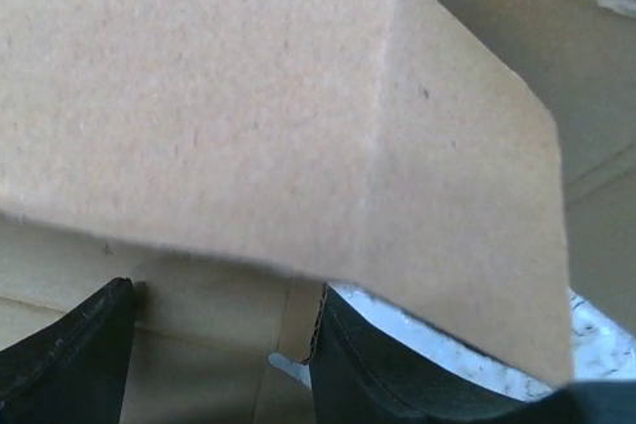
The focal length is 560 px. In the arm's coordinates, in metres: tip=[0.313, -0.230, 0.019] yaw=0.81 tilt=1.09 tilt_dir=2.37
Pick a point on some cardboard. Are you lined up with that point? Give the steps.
Cardboard: at (165, 92)
Going straight down, the gripper lands at: (217, 291)
Gap right in the picture ≈ -0.005 m
Gap up in the picture ≈ 0.016 m
Picture right, in the arm's axes = (cos(yaw), sin(yaw)) = (cos(0.81), sin(0.81)) = (0.689, 0.724)
Picture up, in the arm's axes = (-sin(yaw), cos(yaw)) = (-0.724, 0.689)
Move = gap right × picture right + gap up × picture up = -0.005 × (0.689, 0.724) + 0.016 × (-0.724, 0.689) = (-0.015, 0.007) m
New position = tip + move = (0.313, -0.230) + (-0.015, 0.007) = (0.298, -0.223) m
Length of the move = √((-0.015)² + 0.007²) = 0.017 m
Lined up (within 0.02 m)? 0.017 < 0.02, so yes
